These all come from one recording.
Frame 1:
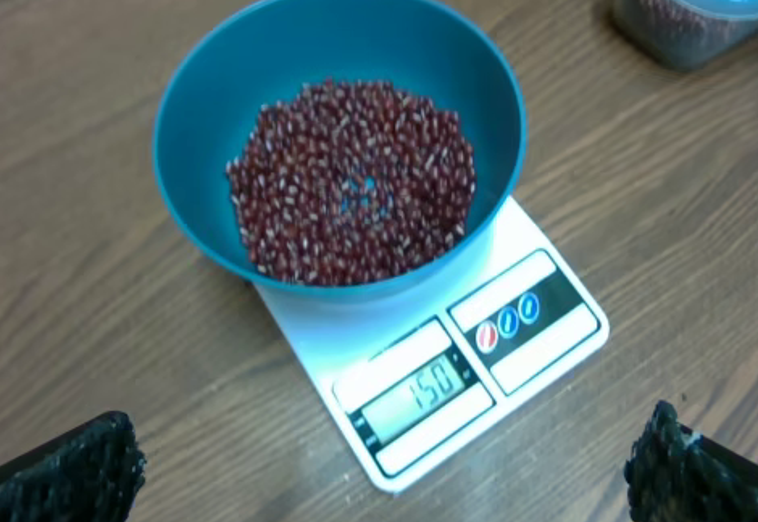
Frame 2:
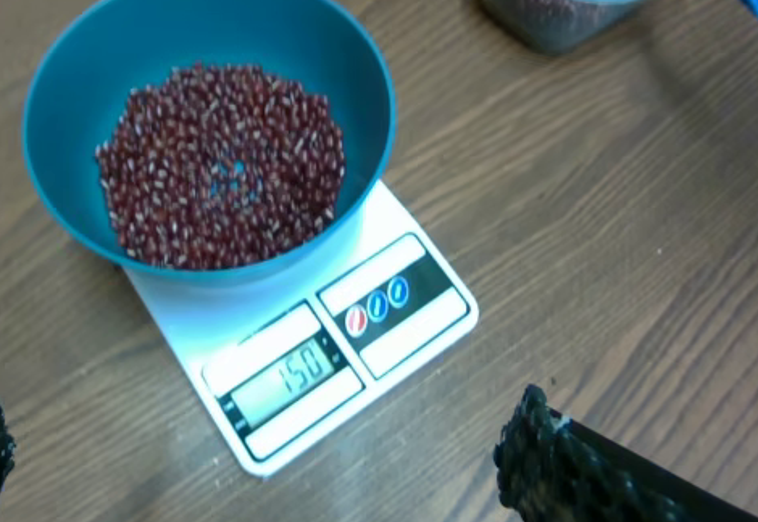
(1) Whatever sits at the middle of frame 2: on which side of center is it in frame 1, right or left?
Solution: right
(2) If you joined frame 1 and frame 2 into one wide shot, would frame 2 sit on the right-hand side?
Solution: yes
